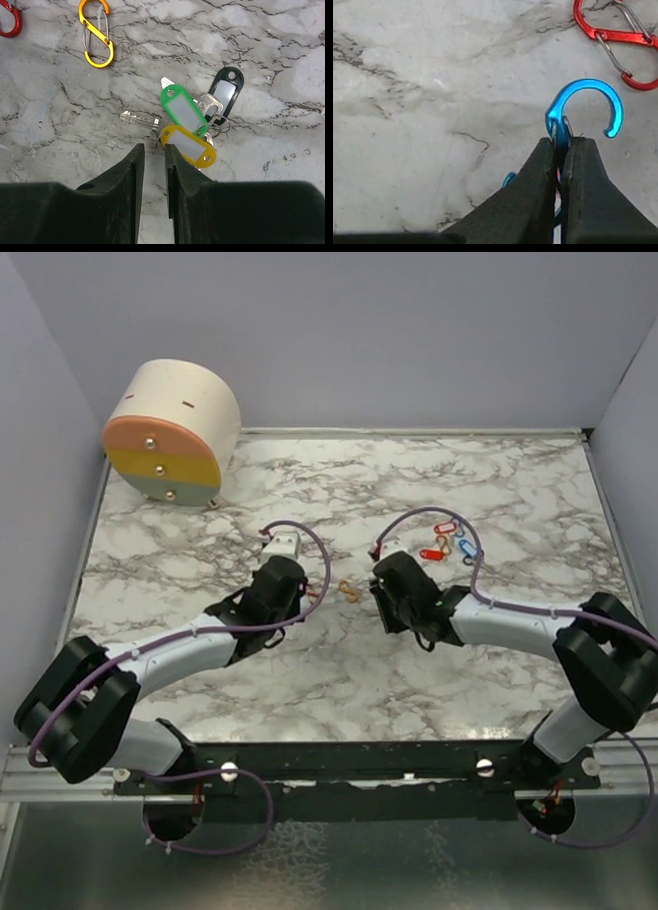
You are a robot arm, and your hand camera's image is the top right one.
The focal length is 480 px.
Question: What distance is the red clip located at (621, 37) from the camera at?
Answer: 19.1 cm

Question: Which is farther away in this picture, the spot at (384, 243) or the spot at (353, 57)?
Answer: the spot at (353, 57)

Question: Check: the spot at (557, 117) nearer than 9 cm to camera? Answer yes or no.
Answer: no

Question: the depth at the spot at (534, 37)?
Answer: 20.0 cm

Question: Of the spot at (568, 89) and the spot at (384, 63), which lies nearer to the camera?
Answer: the spot at (568, 89)

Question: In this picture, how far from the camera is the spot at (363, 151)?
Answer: 20.7 cm

